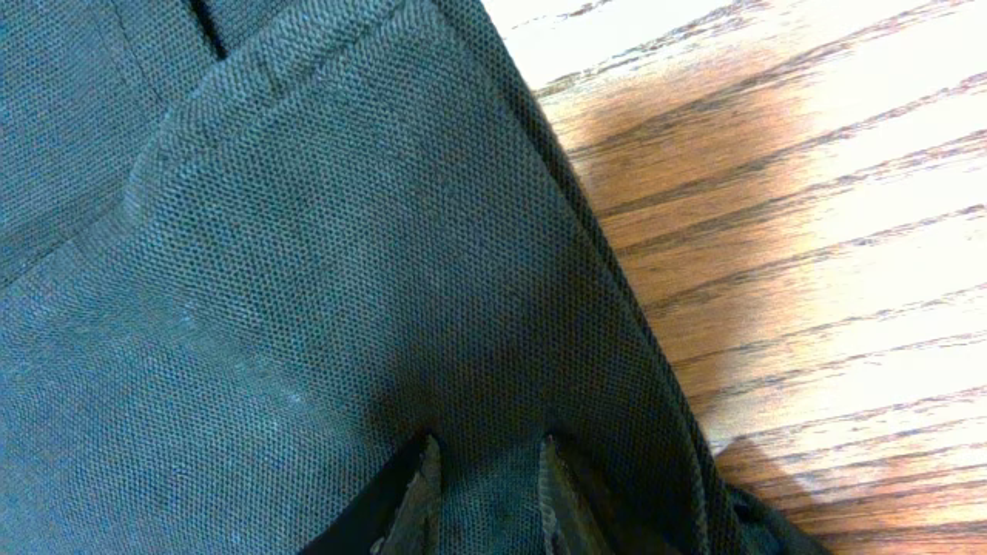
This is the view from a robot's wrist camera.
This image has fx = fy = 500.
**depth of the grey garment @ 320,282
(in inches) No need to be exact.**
4

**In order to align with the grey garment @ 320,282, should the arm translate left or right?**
left

